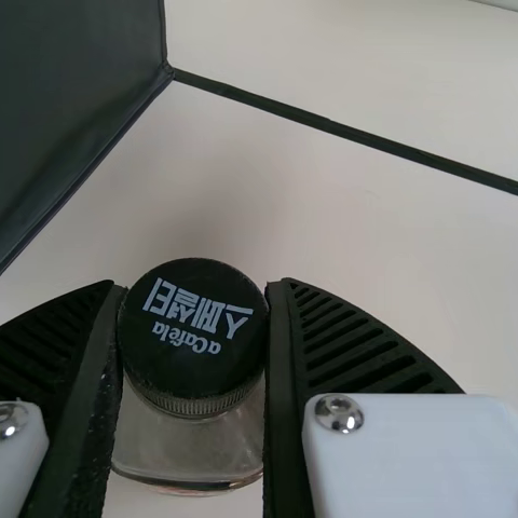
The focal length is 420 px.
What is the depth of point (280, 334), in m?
0.100
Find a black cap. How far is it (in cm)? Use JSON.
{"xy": [191, 337], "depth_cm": 10.5}
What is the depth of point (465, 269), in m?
0.307
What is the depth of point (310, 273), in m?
0.304
